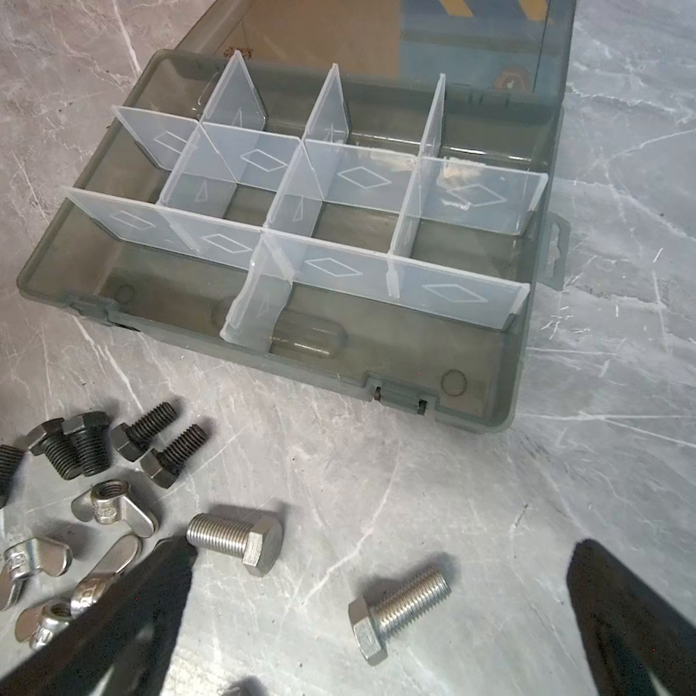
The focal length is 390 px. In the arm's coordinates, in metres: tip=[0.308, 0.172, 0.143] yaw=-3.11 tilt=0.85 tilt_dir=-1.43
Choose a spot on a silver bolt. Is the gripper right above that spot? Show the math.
Silver bolt: at (376, 622)
Going straight down, the gripper lands at: (403, 525)
Gap right in the picture ≈ -0.013 m
Gap up in the picture ≈ -0.039 m
Picture right, in the arm's axes = (cos(yaw), sin(yaw)) = (cos(-3.11), sin(-3.11)) = (-1.000, -0.032)
Picture up, in the arm's axes = (-sin(yaw), cos(yaw)) = (0.032, -1.000)
Move = gap right * picture right + gap up * picture up = -0.013 * (-1.000, -0.032) + (-0.039) * (0.032, -1.000) = (0.012, 0.039) m
Target = tip + move = (0.308, 0.172) + (0.012, 0.039) = (0.320, 0.211) m
Distance to move = sqrt(0.012^2 + 0.039^2) = 0.041 m
Lined up (within 0.02 m)? 0.041 >= 0.02, so no
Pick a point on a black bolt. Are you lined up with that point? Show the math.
Black bolt: at (133, 436)
Going straight down, the gripper lands at: (403, 525)
Gap right in the picture ≈ -0.160 m
Gap up in the picture ≈ 0.046 m
Picture right, in the arm's axes = (cos(yaw), sin(yaw)) = (cos(-3.11), sin(-3.11)) = (-1.000, -0.032)
Picture up, in the arm's axes = (-sin(yaw), cos(yaw)) = (0.032, -1.000)
Move = gap right * picture right + gap up * picture up = -0.160 * (-1.000, -0.032) + 0.046 * (0.032, -1.000) = (0.161, -0.041) m
Target = tip + move = (0.308, 0.172) + (0.161, -0.041) = (0.469, 0.131) m
Distance to move = sqrt(0.161^2 + (-0.041)^2) = 0.166 m
Lined up (within 0.02 m)? 0.166 >= 0.02, so no
